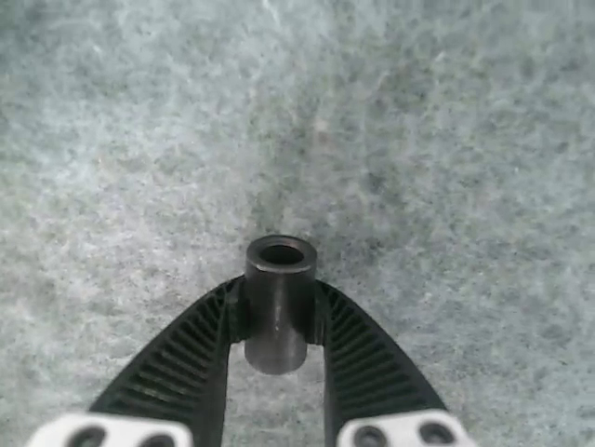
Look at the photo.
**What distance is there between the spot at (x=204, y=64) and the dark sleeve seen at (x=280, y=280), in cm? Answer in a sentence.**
The estimated distance from the dark sleeve seen at (x=280, y=280) to the spot at (x=204, y=64) is 6.4 centimetres.

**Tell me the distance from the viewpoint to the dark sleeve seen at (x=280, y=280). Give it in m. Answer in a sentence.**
The distance between the lens and the dark sleeve seen at (x=280, y=280) is 0.106 metres.

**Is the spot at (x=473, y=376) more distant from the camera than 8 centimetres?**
yes

